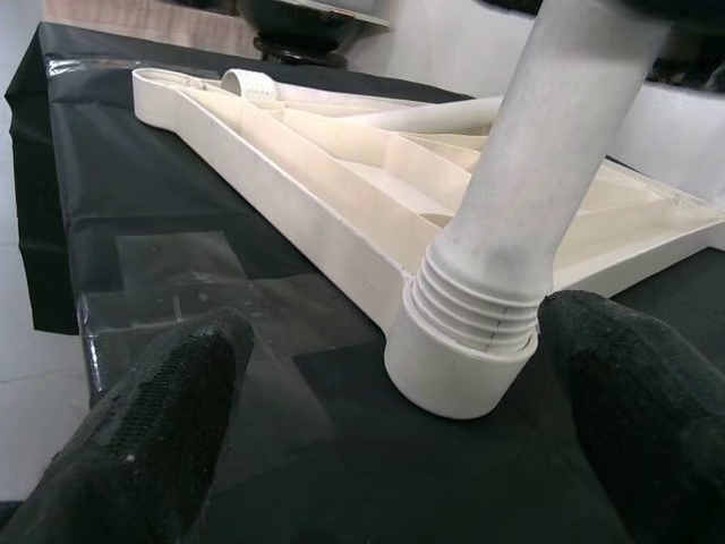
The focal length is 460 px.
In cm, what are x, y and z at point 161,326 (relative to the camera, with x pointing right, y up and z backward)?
(-8.6, -2.2, -19.3)

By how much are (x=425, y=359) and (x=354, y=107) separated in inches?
13.01

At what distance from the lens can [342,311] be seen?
0.774 ft

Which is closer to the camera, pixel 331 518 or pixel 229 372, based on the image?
pixel 229 372

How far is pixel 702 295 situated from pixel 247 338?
0.421m

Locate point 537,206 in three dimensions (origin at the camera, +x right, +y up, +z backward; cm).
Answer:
(5.6, 2.2, -15.1)

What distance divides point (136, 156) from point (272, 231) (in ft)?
0.419

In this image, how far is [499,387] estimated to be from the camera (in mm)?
184

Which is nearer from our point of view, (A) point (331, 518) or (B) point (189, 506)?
(B) point (189, 506)

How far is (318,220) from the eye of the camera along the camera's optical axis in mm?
251

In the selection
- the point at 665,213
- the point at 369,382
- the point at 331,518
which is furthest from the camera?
the point at 665,213

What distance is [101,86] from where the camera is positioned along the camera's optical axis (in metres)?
0.415

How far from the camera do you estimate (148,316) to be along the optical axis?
0.642 ft

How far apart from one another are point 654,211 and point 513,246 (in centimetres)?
39.0

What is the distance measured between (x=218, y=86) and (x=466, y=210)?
32.9 centimetres

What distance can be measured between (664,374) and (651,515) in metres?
0.020

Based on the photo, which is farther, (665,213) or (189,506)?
(665,213)

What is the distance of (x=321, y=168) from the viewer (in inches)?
12.82

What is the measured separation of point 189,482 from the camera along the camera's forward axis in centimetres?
6.9

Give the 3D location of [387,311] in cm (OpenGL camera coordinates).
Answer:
(1.0, -1.7, -22.0)

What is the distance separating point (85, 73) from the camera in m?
0.435

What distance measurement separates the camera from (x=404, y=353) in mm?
189

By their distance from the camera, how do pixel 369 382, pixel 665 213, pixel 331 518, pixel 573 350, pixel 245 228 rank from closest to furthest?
pixel 573 350
pixel 331 518
pixel 369 382
pixel 245 228
pixel 665 213
